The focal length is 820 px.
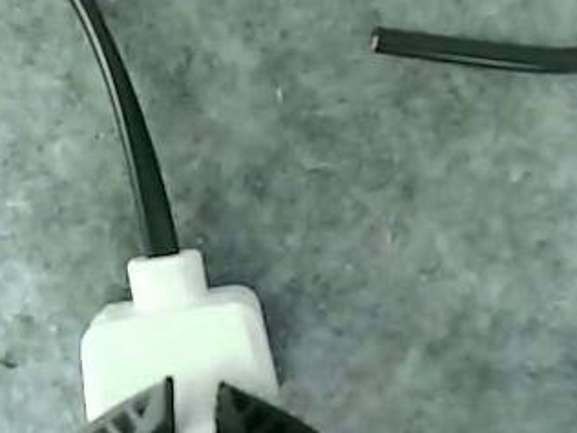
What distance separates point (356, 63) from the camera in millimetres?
120

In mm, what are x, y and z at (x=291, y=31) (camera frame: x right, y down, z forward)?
(0, -26, 119)

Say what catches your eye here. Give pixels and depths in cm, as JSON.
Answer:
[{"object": "white plug", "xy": [183, 337], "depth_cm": 12.1}, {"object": "grey mat", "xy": [561, 384], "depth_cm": 12.7}]

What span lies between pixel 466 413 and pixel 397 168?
0.040 m

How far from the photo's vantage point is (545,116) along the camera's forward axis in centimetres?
12.1

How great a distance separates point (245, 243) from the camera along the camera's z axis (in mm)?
123

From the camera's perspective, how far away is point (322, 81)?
12.0 cm

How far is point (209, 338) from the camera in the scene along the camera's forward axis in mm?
121

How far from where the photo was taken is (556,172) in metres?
0.122

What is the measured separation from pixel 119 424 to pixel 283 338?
30 mm

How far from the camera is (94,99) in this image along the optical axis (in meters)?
0.120

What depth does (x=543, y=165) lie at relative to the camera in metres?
0.122

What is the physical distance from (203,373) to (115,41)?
0.163 ft

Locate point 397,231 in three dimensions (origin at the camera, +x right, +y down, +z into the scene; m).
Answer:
(0.016, 0.002, 0.123)

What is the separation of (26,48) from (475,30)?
64 mm
